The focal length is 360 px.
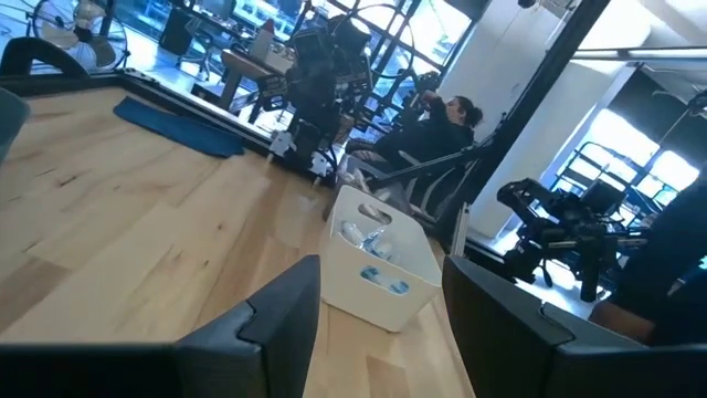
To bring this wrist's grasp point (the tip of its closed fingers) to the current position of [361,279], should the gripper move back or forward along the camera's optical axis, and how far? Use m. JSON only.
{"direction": "forward", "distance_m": 0.282}

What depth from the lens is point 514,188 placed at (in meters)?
1.044

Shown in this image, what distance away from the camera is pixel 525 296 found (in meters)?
0.077

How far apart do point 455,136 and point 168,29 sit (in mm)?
3118

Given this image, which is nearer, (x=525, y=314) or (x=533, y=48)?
(x=525, y=314)

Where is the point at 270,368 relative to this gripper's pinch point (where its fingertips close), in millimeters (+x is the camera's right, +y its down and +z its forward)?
(-24, 8, -51)

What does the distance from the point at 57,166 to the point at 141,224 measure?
0.382ft

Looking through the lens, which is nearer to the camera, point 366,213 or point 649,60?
point 366,213

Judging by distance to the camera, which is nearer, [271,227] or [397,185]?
[271,227]

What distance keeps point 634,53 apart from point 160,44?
4587 millimetres

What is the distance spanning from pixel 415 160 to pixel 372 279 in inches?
80.04

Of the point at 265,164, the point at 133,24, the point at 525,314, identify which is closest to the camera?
the point at 525,314

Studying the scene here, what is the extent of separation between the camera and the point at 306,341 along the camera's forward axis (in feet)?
0.275

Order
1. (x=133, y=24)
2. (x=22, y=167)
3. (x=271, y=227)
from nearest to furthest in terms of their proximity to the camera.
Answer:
(x=22, y=167)
(x=271, y=227)
(x=133, y=24)

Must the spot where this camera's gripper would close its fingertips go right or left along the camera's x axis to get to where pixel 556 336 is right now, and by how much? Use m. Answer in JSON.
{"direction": "right", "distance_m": 0.024}

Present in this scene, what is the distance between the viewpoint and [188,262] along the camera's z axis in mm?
353

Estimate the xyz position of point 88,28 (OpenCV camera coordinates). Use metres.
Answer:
(-1.973, -1.288, 2.618)

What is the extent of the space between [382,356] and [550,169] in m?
4.625

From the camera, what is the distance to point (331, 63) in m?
0.571

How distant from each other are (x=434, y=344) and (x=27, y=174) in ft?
1.564

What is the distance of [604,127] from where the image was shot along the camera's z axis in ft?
13.720

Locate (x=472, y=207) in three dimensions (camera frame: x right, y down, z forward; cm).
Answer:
(26.7, 1.1, 82.0)

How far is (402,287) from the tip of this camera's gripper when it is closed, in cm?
29.6

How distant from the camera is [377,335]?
403 millimetres

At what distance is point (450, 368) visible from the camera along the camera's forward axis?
415 mm

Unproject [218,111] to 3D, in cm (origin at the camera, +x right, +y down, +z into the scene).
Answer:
(-31.1, -20.7, 80.7)

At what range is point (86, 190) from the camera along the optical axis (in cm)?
36.8
